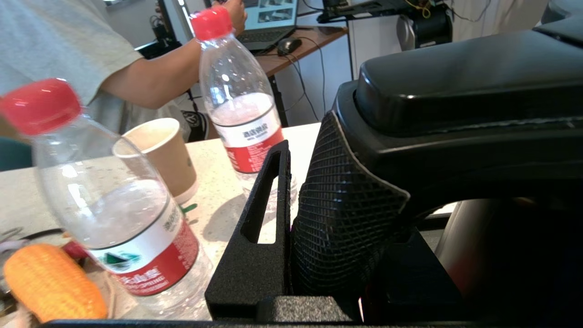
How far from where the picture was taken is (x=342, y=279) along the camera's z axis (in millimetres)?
71

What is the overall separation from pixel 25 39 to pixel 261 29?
0.862 metres

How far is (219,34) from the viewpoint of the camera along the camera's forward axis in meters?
0.239

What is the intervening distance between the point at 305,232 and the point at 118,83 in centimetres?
61.5

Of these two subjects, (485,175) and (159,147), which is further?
(159,147)

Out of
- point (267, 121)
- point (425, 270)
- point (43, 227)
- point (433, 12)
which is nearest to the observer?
point (425, 270)

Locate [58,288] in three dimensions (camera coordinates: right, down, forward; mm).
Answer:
(-209, 108, 263)

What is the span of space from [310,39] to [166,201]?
99.5 cm

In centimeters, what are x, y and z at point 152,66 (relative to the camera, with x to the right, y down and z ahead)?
(-27.0, -19.8, 57.3)

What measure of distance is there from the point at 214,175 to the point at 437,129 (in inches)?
15.76

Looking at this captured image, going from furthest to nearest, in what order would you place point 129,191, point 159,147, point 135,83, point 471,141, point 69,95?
point 135,83 → point 159,147 → point 129,191 → point 69,95 → point 471,141

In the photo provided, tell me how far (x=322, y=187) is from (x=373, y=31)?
5.191 feet

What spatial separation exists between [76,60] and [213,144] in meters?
0.292

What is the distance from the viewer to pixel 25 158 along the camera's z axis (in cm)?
88.6

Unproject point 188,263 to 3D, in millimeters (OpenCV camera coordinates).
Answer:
(-79, 73, 224)

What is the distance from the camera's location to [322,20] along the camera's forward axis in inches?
46.67

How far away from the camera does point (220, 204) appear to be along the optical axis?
0.371m

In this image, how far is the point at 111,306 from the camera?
276 mm

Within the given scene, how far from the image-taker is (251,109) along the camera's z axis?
0.270 meters

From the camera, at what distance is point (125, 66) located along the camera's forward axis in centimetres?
54.5

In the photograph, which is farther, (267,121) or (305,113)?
(305,113)

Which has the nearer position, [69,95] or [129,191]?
[69,95]

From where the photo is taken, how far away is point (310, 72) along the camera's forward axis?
5.226ft
